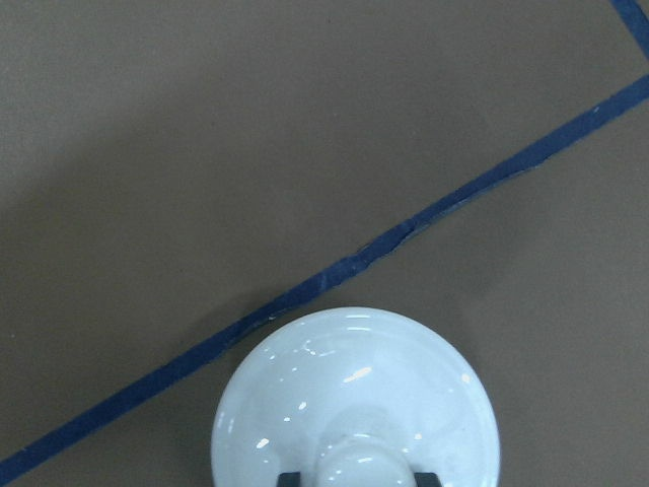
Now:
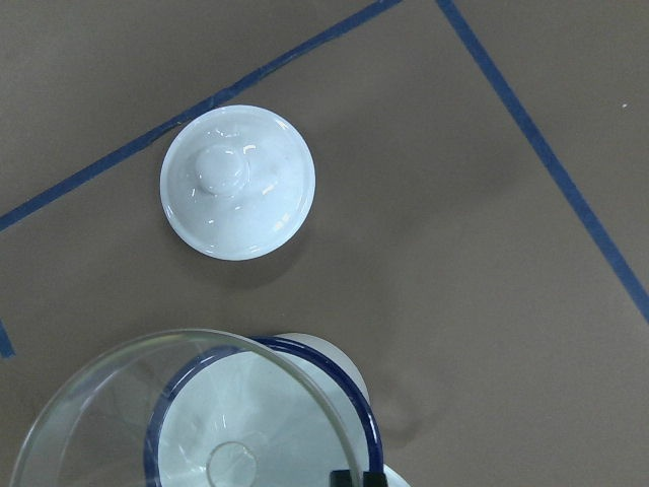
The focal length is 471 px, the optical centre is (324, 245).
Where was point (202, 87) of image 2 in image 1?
[307, 260]
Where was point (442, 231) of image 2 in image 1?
out of view
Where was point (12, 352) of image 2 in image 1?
out of view
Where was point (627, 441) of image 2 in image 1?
out of view
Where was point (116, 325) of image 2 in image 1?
out of view
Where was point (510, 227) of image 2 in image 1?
out of view
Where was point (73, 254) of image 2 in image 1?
out of view
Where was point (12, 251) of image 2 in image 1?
out of view
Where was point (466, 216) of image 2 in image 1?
out of view
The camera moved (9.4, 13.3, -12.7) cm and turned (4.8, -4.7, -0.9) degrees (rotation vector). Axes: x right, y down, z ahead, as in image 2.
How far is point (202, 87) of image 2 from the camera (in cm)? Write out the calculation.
In image 1: (307, 260)
Lens distortion: small
With the camera's turn undone = (307, 260) rotated by (-4.8, 4.7, 0.9) degrees = (345, 300)
Shift in y = 300 - 87 = 213 px
Pixels from centre = 300 - 245 = 55 px
Depth = (focal length * move down - pixels from centre * move ahead) / shift = (471 * 13.3 - 55 * (-12.7)) / 213 = (6264.3 - (-698.5)) / 213 = 6962.8 / 213 = 32.7 cm
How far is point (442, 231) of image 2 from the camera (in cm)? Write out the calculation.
In image 1: out of view, so can't triangulate
Depth ≈ 30.2 cm
